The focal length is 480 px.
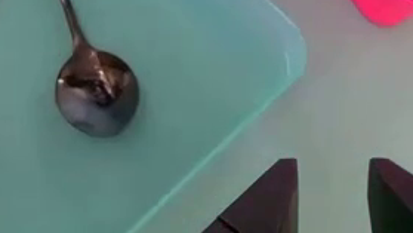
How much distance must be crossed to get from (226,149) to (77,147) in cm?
7.4

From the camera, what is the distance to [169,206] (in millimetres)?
250

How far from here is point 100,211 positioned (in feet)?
0.815

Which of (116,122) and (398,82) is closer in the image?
(116,122)

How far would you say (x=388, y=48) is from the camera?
0.925 ft

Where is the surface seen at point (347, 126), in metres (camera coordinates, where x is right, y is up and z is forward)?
(0.081, -0.006, 0.267)

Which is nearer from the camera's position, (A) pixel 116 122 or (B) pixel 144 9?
(A) pixel 116 122

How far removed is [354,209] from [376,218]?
16.9cm

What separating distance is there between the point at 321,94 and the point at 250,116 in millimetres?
44

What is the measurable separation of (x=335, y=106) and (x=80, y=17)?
14.9 cm

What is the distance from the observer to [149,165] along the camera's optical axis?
0.256 metres

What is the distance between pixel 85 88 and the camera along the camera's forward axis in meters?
0.245

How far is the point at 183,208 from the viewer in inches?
9.83

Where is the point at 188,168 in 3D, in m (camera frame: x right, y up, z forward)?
(-0.008, -0.027, 0.256)

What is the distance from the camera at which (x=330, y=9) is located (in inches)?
11.32

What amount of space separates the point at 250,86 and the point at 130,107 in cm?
6.7

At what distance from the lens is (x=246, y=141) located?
261 mm

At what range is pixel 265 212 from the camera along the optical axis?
0.253ft

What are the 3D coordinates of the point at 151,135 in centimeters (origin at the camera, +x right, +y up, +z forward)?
(-2.7, -1.0, 26.0)

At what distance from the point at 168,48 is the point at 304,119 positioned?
0.280 ft
